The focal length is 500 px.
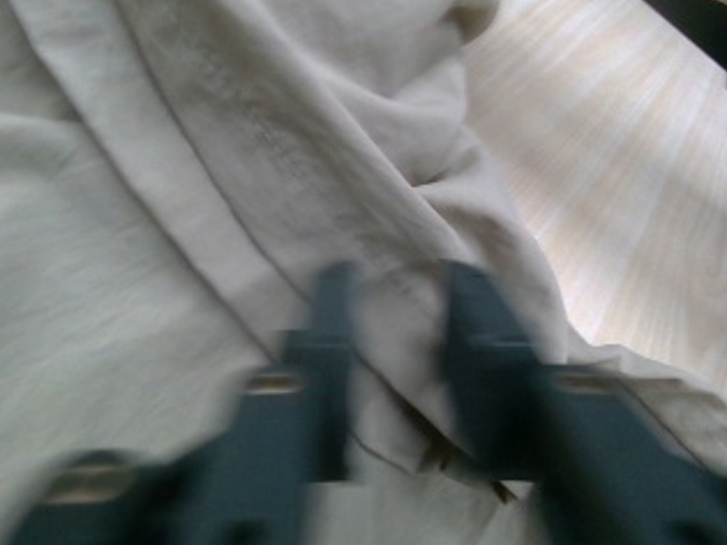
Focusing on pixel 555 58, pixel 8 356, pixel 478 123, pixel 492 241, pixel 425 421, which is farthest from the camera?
pixel 555 58

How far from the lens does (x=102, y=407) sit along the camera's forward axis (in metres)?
0.076

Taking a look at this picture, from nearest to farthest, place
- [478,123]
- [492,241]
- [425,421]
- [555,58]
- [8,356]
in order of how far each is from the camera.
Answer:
[8,356], [425,421], [492,241], [478,123], [555,58]

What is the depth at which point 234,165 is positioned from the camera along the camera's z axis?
0.122 m

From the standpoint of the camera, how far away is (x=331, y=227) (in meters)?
0.126

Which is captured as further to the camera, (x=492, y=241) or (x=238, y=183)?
(x=492, y=241)

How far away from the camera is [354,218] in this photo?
13.1 cm

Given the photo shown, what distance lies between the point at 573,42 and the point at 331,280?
0.277 metres

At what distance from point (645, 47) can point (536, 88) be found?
17.5 cm

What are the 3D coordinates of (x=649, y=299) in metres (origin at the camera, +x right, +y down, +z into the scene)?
(0.109, 0.010, 0.193)

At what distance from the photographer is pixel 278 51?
0.131 meters

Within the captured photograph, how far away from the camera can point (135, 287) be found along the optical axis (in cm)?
8.8

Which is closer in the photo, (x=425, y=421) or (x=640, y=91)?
(x=425, y=421)

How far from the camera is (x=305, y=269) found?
112mm

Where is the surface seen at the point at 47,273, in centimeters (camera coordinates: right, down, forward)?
(-5.4, 0.0, 8.3)

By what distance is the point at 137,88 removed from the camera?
0.122 meters

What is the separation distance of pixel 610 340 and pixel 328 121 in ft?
0.387

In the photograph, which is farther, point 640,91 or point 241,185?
point 640,91

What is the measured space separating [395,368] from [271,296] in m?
0.031

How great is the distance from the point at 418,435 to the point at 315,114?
0.085 meters

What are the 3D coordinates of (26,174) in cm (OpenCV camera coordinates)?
(-6.2, -1.8, 9.0)

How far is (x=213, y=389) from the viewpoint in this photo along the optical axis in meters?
0.084

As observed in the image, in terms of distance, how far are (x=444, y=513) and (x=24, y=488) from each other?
0.066 meters
